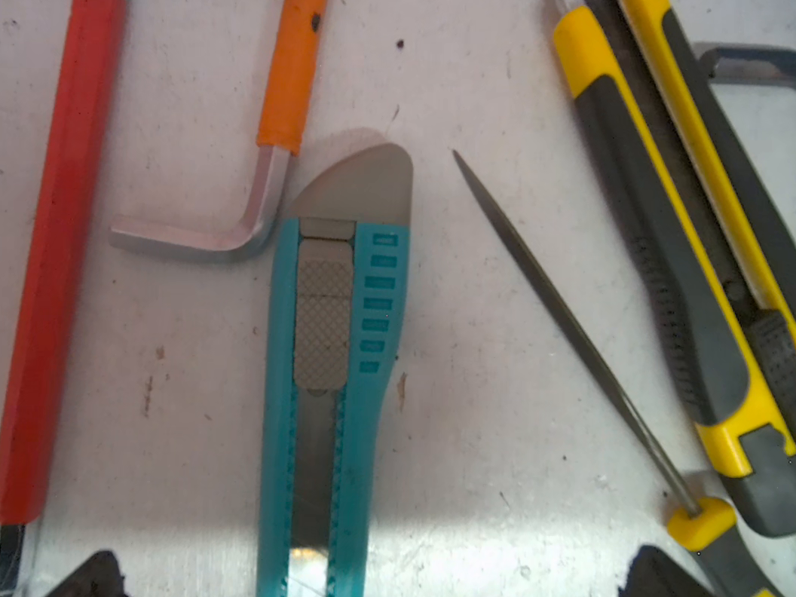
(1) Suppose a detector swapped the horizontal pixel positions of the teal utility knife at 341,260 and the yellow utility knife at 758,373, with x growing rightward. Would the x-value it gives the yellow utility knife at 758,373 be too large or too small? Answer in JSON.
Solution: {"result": "too small"}
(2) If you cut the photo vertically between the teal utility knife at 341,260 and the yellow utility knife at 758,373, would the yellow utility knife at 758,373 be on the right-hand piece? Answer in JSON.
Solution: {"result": "yes"}
